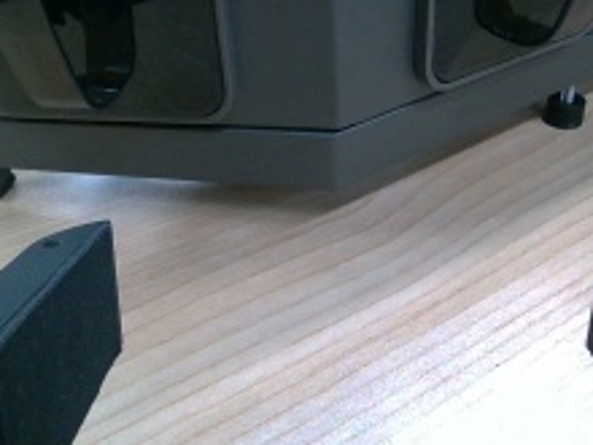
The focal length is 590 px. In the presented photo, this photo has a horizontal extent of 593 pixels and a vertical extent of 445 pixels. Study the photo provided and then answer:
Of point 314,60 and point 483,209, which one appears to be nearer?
point 314,60

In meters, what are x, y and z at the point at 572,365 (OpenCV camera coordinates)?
(0.077, 0.040, 0.162)

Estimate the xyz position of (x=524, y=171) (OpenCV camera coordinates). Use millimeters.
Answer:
(93, -21, 237)

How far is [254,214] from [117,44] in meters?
0.078

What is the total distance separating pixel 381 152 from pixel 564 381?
0.090 m

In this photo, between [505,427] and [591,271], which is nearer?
[505,427]

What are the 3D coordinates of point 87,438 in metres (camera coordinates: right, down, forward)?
(-0.053, 0.055, 0.149)

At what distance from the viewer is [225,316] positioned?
0.180m

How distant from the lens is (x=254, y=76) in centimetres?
17.9

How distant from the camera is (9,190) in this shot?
0.235 meters

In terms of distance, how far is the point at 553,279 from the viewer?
0.618 feet

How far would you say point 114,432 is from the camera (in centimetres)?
15.0

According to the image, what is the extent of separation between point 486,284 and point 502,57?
0.258ft

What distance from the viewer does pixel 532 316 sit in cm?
17.6

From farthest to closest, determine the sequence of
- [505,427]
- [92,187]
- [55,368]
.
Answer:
1. [92,187]
2. [505,427]
3. [55,368]

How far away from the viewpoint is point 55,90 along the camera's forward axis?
0.166 metres

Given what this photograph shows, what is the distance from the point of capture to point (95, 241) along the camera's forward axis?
93 mm

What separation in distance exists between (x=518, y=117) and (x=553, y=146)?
2.6 centimetres

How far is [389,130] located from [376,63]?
2.5 cm

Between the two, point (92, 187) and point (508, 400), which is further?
point (92, 187)

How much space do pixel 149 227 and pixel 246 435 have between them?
94 millimetres

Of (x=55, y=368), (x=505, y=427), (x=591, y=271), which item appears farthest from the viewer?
(x=591, y=271)

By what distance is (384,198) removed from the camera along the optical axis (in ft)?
0.738
